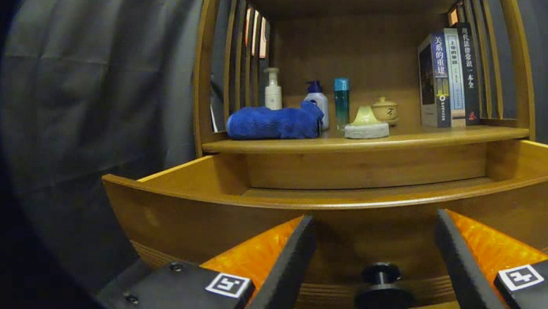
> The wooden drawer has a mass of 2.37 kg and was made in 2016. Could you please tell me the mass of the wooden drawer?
The wooden drawer has a mass of 2.37 kg.
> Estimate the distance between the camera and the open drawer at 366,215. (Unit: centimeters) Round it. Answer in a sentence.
The open drawer at 366,215 lies at roughly 15 cm from the camera.
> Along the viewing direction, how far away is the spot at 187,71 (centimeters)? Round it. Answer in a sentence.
The spot at 187,71 appears at a camera distance of 139 cm.
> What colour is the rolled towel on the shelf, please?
The towel is blue.
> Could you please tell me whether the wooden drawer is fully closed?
No, the wooden drawer is pulled open.
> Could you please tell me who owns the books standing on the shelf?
I'm sorry, but the photo can't show who owns the books.
